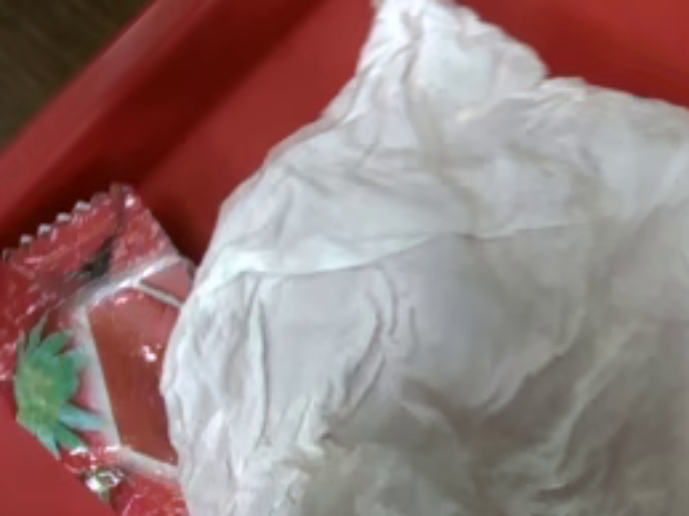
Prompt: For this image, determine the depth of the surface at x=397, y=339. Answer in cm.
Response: About 11.6 cm.

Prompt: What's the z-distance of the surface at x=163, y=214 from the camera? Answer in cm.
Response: About 14.0 cm.

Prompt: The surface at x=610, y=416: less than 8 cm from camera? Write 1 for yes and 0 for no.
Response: 0

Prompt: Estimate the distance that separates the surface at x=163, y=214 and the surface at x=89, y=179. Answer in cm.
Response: About 1.4 cm.

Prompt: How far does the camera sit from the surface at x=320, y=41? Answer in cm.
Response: About 13.6 cm.

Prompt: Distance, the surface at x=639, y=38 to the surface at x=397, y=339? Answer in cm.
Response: About 6.9 cm.

